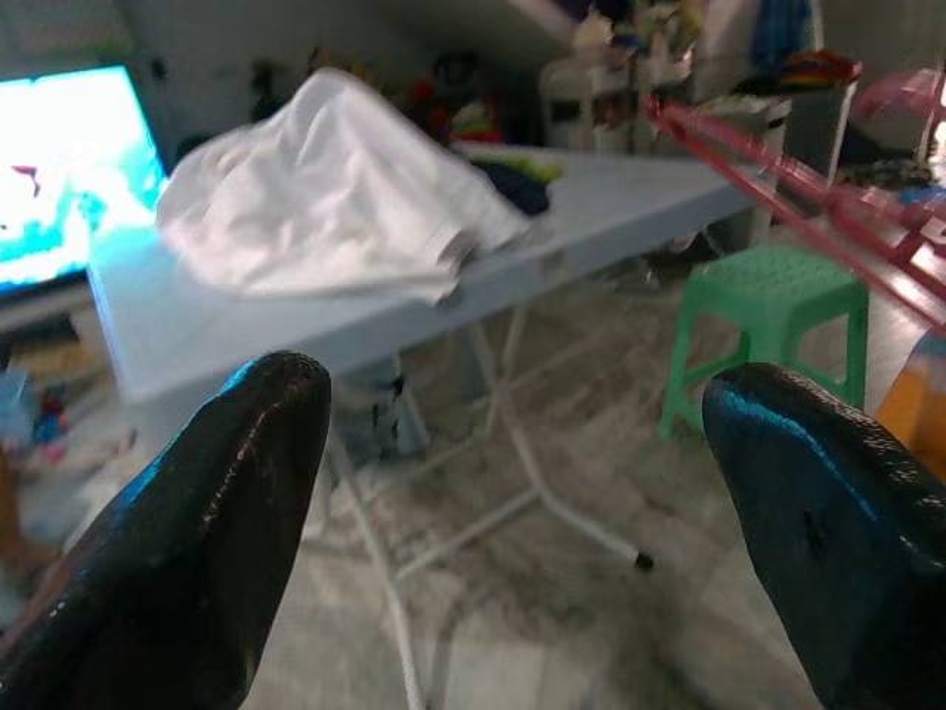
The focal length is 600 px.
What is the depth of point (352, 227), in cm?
58.1
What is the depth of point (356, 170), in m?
0.582
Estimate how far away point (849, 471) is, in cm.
6.8
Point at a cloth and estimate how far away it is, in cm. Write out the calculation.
Position in the image: (330, 195)
Endpoints: (233, 291), (425, 138)
Size in pixels = √((425 − 233)² + (291 − 138)²) = 246 px
Real size ≈ 24.9 cm
Depth = focal length × real size / size in pixels = 600 × 24.9 / 246 = 60.7 cm
